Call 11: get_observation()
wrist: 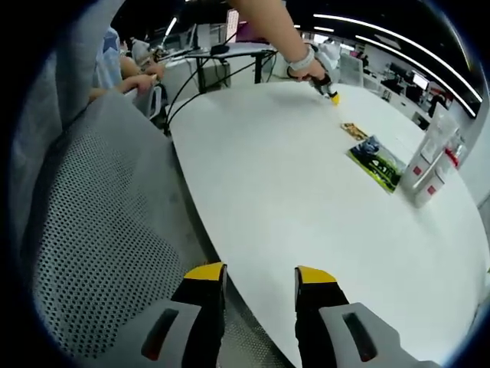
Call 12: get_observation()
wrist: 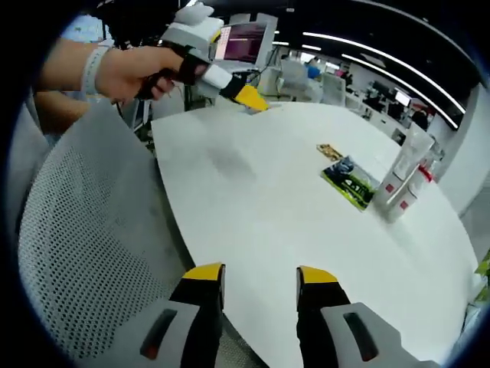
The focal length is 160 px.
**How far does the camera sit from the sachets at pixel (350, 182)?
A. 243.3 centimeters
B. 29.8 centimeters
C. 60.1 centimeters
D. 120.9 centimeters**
B. 29.8 centimeters

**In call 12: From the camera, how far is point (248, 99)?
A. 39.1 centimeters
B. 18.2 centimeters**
B. 18.2 centimeters

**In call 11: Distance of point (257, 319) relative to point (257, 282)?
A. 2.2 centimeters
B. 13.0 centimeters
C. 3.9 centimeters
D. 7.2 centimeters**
C. 3.9 centimeters

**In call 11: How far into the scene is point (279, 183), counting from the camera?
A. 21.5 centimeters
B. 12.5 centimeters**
A. 21.5 centimeters

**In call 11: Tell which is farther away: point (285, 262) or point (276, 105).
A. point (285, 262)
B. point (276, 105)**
B. point (276, 105)

